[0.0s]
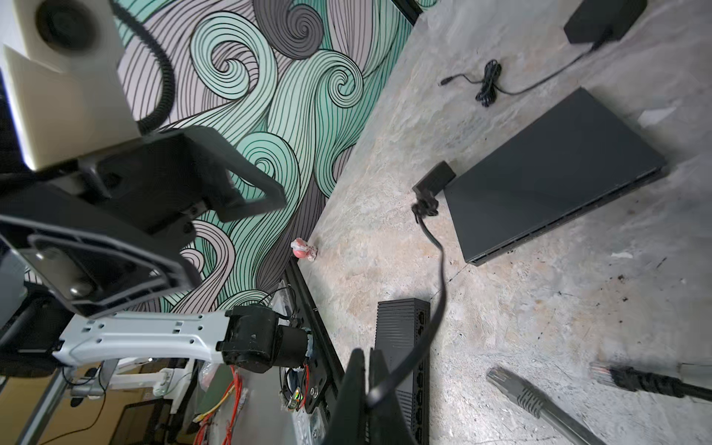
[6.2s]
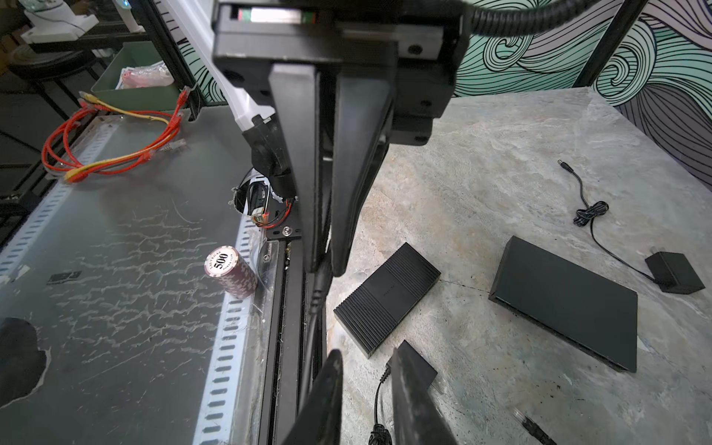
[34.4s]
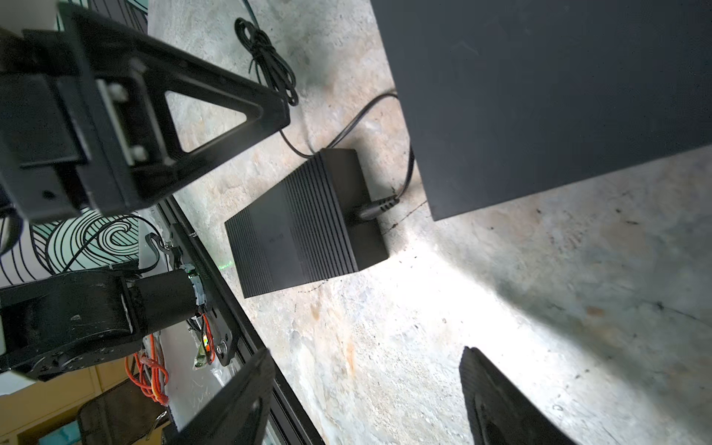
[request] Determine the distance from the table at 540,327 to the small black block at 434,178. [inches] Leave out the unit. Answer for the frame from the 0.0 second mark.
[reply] 7.4
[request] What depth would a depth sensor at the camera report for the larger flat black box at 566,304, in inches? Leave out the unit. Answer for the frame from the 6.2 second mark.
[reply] 12.7
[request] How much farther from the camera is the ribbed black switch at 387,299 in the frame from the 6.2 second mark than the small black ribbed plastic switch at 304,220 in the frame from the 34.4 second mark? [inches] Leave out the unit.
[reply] 6.9
